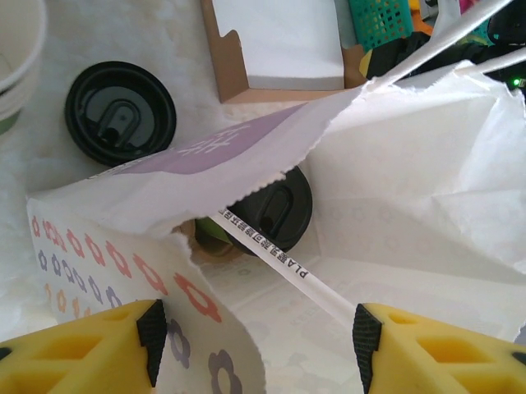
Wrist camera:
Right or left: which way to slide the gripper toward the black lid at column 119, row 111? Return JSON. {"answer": "left"}
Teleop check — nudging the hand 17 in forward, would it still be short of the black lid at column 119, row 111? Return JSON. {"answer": false}
